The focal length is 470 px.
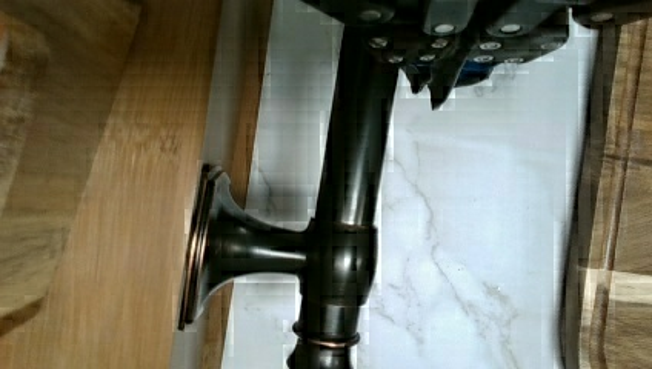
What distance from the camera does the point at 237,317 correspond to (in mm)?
242

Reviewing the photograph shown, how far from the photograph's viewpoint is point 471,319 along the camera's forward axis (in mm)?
252

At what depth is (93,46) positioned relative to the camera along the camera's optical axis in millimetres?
90

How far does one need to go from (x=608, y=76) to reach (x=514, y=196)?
7.5 cm

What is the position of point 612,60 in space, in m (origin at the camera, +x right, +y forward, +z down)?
(0.140, 0.238, -0.060)

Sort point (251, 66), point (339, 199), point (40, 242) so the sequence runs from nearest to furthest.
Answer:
1. point (40, 242)
2. point (339, 199)
3. point (251, 66)

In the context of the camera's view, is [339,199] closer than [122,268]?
No

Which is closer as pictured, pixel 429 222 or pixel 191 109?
pixel 191 109

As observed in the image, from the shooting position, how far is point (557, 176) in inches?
9.93

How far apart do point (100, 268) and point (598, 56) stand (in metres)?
0.251

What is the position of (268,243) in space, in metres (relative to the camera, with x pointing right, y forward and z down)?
(-0.020, 0.148, 0.020)

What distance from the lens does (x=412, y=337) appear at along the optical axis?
25.1cm

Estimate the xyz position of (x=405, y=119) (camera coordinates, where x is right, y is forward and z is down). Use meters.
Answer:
(0.037, 0.245, -0.031)

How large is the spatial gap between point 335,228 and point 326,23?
0.128m

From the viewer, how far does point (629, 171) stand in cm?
23.9

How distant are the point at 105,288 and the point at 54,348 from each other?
0.059 feet

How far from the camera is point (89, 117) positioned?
3.85 inches

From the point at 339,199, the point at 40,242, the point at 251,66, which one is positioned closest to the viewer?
the point at 40,242

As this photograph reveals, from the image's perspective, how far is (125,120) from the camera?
0.351 feet

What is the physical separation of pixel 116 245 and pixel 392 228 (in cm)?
16.1

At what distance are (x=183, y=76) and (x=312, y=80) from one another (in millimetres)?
136

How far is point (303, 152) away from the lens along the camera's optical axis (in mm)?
241

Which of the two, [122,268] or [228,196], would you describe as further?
[228,196]
